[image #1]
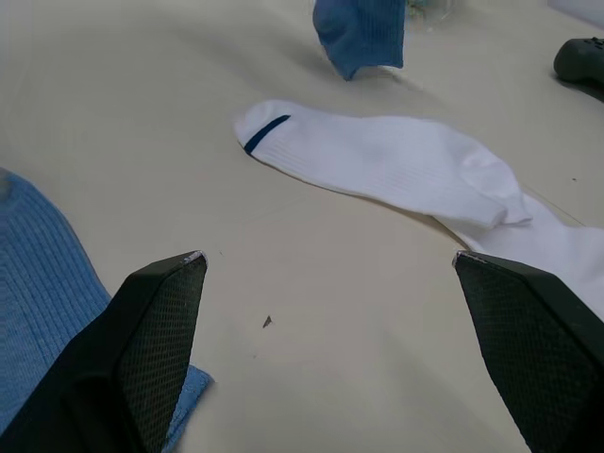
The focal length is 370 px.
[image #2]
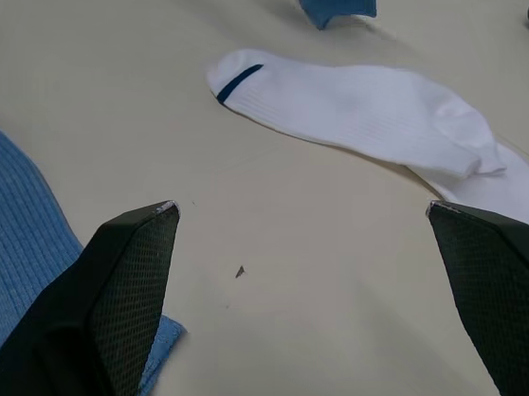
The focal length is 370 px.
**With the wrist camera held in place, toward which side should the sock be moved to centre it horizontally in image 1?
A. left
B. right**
A.

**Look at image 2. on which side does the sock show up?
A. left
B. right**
B.

